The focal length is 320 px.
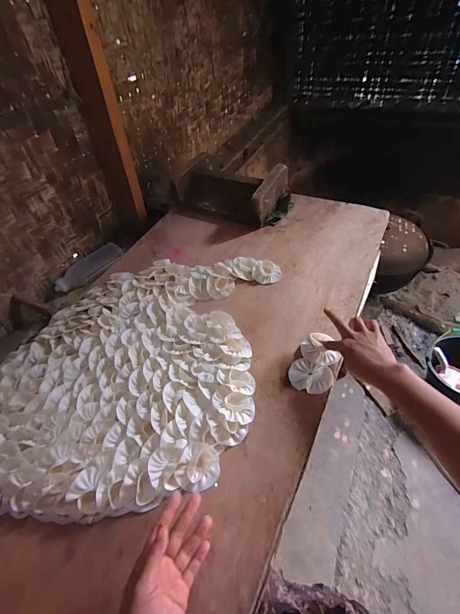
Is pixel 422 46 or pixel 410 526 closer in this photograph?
pixel 410 526

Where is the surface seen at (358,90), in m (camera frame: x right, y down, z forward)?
(0.715, -1.202, 1.748)

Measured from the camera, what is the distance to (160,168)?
47.52 inches

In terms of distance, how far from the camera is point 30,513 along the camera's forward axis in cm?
49.3

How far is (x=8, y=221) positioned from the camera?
31.03 inches

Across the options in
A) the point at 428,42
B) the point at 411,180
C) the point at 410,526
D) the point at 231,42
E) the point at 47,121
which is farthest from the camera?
the point at 411,180

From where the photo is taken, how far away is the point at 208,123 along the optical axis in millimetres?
1378

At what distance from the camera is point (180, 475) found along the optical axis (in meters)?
0.499

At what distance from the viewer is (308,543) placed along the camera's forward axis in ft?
3.922

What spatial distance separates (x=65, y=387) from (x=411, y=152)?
2.059 m

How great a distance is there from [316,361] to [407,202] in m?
1.771

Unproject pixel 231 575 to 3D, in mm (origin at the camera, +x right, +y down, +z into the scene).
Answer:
(2, 363, 426)

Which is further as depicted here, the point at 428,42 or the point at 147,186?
the point at 428,42

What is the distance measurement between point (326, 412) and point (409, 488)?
0.422 metres

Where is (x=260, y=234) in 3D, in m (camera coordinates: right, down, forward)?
(0.090, -0.209, 0.913)

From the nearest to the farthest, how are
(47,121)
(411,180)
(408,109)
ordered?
(47,121) → (408,109) → (411,180)

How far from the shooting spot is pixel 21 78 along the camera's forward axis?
704mm

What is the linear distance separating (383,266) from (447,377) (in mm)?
587

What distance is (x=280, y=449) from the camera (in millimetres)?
524

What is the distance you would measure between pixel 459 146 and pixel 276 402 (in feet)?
6.090

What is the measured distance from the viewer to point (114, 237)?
3.597 feet

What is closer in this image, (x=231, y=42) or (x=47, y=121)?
(x=47, y=121)

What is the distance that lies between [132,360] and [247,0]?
1.565 m
